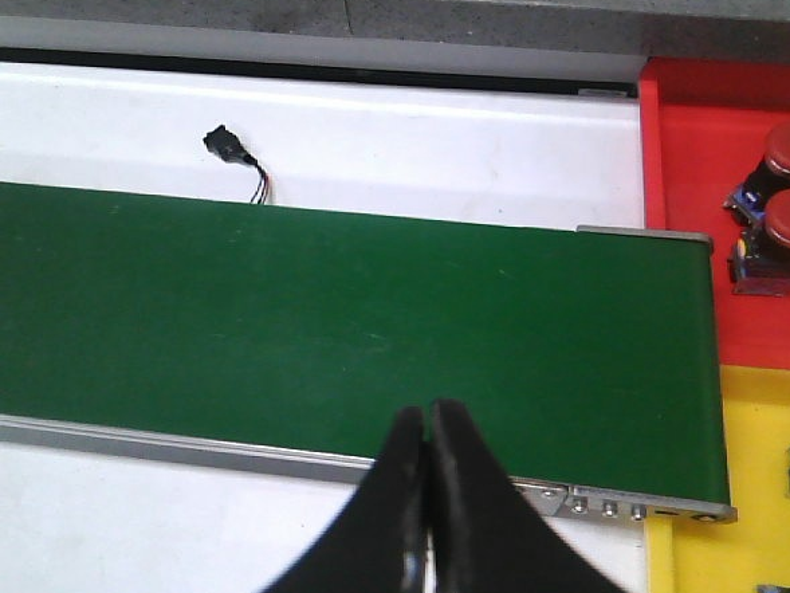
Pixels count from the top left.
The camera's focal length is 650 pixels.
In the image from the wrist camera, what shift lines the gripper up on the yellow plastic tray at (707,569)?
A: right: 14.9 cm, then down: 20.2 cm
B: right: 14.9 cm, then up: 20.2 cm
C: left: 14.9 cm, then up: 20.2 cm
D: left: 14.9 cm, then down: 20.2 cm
A: right: 14.9 cm, then down: 20.2 cm
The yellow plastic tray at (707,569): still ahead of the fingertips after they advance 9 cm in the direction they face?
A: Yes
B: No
A: Yes
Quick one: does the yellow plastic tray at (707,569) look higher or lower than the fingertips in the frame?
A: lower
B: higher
A: lower
